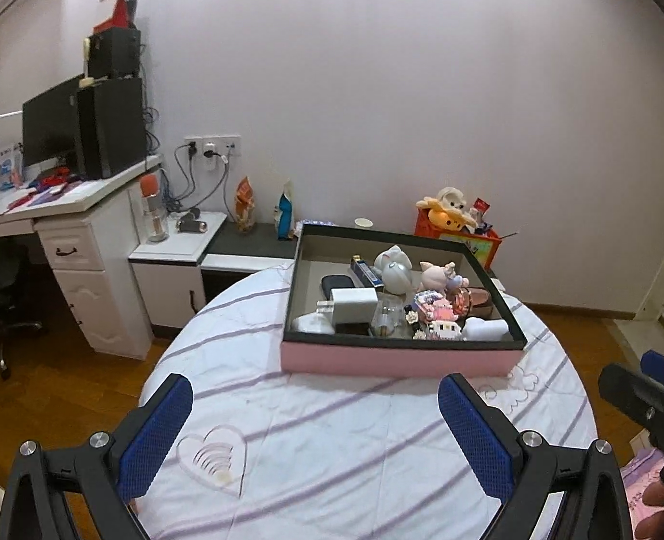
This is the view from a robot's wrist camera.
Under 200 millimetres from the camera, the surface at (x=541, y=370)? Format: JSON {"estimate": false}
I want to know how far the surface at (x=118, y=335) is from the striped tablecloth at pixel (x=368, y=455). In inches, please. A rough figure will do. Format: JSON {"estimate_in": 46}
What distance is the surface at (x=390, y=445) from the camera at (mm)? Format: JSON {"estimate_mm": 237}
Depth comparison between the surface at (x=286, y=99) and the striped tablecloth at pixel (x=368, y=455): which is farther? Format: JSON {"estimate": "surface at (x=286, y=99)"}
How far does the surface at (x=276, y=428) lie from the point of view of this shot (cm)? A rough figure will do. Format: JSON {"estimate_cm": 24}
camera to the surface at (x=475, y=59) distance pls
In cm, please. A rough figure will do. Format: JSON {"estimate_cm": 89}
